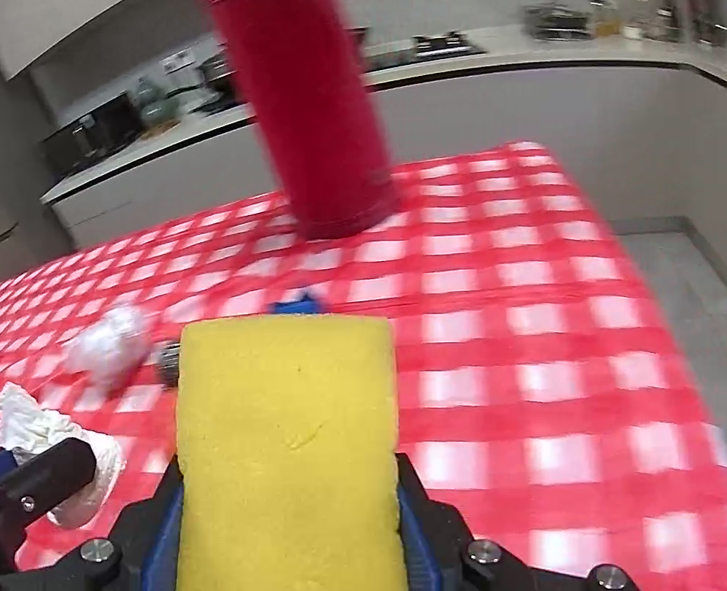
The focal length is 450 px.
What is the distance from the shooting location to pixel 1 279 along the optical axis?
1.921 meters

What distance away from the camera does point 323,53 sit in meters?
0.357

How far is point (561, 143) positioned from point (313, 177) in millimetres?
1495

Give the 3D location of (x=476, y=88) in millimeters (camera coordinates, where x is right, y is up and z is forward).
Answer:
(433, 754, 1478)

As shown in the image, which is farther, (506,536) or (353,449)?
(506,536)

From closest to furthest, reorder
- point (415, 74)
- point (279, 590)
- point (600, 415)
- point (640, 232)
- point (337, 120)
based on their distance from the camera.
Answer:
point (279, 590)
point (600, 415)
point (337, 120)
point (415, 74)
point (640, 232)

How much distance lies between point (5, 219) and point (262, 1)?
2.190 metres

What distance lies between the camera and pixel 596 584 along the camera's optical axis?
0.064m

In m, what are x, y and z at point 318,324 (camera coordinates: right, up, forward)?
(-0.013, -0.008, 0.127)

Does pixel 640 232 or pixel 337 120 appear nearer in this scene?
pixel 337 120

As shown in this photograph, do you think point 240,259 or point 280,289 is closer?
point 280,289

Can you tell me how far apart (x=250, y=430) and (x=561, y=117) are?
1.770 meters

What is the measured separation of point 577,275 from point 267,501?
316 millimetres

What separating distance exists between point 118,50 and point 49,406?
231.9 centimetres

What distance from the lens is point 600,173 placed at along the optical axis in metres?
1.625

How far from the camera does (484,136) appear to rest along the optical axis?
5.248 ft

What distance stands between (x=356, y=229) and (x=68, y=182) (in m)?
2.054

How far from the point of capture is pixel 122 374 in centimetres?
34.7

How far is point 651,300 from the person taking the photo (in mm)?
292

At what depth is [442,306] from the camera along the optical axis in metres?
0.340

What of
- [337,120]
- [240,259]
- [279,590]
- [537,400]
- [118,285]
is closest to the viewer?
[279,590]

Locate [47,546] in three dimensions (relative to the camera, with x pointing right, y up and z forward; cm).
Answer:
(-22.4, -18.0, 22.6)

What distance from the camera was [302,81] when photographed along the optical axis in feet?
1.216
